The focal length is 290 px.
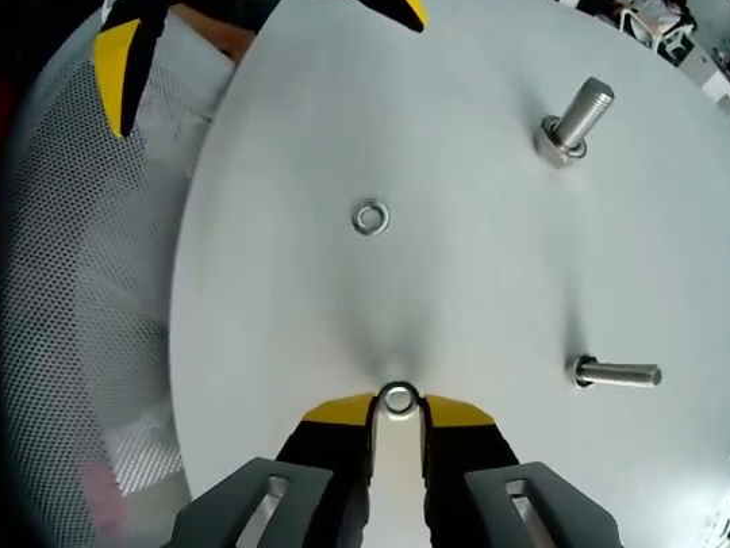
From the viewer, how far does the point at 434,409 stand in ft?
0.296

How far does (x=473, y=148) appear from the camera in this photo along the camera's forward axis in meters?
0.152

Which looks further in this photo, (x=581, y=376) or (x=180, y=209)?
(x=180, y=209)

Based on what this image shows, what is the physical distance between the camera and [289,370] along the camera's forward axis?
13.1 cm

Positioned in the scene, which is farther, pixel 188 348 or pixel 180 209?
pixel 180 209

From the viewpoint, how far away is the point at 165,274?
19.7cm

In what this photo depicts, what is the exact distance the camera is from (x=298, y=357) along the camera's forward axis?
0.132 m

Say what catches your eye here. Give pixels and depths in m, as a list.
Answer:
- gripped washer (398, 398): 0.116 m

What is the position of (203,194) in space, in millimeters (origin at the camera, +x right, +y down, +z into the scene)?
(-107, -51, 161)

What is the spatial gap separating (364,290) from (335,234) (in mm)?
32

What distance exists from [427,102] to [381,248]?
109mm

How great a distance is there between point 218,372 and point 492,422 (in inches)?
5.23

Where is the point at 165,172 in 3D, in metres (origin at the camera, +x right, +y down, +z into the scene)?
(-0.159, -0.079, 0.176)

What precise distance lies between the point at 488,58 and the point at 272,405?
293 mm

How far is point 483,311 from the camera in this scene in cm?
13.0

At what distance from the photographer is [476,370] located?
124 millimetres

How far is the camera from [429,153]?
15.3cm
